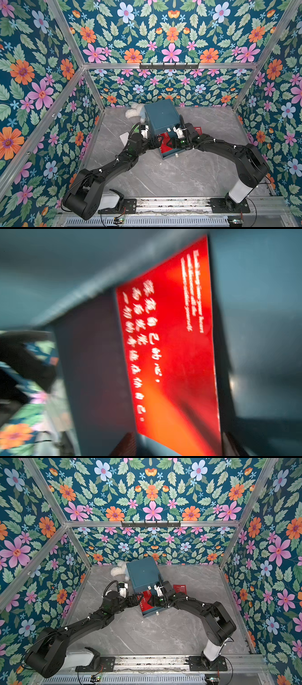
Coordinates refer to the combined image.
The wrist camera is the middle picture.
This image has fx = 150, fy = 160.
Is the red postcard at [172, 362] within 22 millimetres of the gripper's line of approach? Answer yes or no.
no
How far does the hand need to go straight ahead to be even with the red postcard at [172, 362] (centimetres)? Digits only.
3.5
